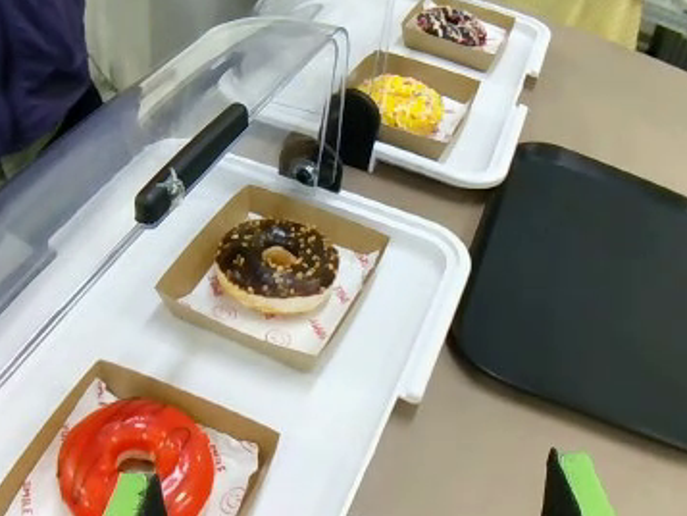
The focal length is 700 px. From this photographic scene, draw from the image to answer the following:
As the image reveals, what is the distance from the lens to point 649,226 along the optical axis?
2.238ft

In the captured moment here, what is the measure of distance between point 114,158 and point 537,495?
346mm

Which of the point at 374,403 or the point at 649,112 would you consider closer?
the point at 374,403

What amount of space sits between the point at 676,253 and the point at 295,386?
0.424m

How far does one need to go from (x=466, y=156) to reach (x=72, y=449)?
48.7cm

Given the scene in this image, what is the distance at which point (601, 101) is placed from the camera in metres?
0.869

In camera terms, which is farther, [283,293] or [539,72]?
[539,72]

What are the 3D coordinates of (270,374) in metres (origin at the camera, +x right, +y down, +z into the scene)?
(-0.051, 0.081, 0.481)

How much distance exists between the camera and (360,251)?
1.882 ft

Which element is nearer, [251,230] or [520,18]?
[251,230]

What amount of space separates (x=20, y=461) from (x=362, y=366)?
24.4 centimetres

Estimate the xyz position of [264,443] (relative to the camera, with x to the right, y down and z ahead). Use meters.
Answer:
(-0.048, 0.115, 0.420)

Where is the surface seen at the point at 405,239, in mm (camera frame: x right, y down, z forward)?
(52, -15, 588)

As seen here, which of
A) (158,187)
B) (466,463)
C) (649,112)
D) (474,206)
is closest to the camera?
(158,187)

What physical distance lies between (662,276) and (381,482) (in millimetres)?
366

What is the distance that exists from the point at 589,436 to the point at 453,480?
11.6 cm

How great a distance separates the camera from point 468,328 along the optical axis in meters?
0.545

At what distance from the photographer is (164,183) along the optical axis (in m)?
0.297

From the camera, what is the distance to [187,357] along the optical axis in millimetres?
479

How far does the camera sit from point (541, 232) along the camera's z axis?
2.121 feet

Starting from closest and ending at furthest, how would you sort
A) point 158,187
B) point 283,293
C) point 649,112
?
point 158,187, point 283,293, point 649,112

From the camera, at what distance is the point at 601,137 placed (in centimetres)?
79.7

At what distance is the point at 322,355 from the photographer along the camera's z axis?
491 millimetres
